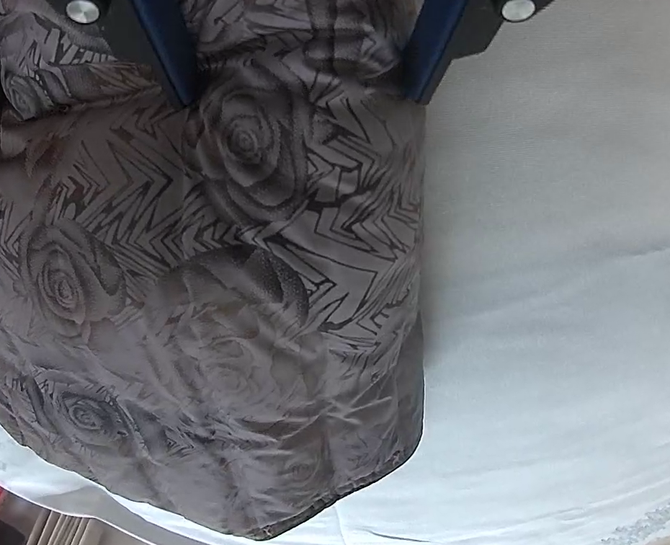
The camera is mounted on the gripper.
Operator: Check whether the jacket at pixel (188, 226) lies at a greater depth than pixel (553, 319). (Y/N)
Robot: N.
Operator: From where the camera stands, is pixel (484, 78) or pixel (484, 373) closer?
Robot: Pixel (484, 78).
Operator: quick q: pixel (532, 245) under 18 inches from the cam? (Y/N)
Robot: Y.
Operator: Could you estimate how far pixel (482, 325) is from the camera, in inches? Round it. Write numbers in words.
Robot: Eight inches.
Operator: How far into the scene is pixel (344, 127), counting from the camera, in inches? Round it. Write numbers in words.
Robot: Four inches.
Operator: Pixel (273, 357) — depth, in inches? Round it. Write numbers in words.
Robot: Five inches.
